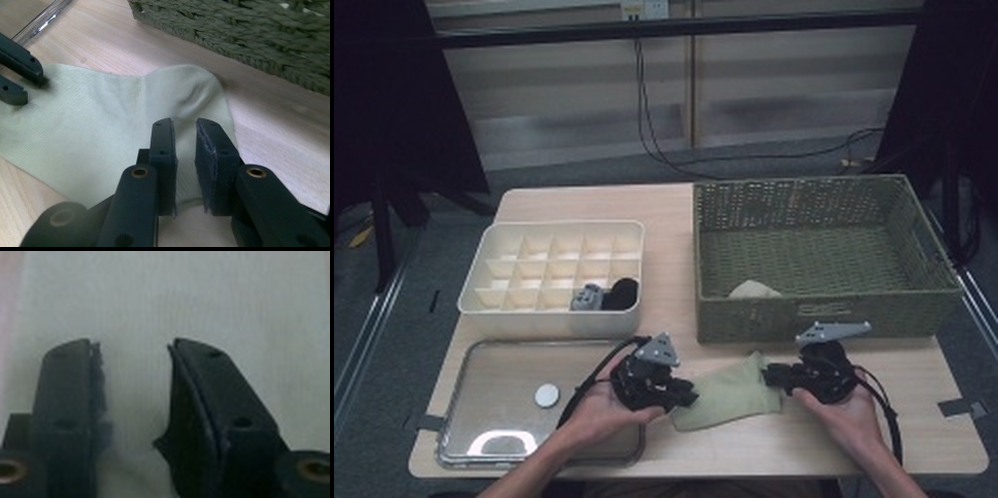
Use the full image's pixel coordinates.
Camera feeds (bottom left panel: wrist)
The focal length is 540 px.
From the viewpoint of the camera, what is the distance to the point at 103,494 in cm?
9.2

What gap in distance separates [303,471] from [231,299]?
0.06 meters

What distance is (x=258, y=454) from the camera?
74 mm

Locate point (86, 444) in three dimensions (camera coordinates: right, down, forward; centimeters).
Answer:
(-1.0, 0.9, 7.0)

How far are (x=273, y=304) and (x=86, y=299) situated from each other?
0.05 m

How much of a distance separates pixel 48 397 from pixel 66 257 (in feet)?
0.17

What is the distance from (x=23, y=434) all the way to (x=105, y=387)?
0.090ft

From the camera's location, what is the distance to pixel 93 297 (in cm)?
11.2

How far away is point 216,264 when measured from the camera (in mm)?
129

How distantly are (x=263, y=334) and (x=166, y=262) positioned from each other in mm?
27

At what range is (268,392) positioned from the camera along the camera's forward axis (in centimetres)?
11.4

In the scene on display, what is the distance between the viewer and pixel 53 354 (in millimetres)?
92

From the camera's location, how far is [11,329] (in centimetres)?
11.7

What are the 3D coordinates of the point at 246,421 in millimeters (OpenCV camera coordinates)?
(11, 6, 76)

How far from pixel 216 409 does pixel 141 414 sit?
1.00 inches

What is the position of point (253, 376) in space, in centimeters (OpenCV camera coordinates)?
(1.7, 0.0, 11.4)

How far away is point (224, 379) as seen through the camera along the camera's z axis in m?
0.09

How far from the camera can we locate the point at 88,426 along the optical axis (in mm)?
73
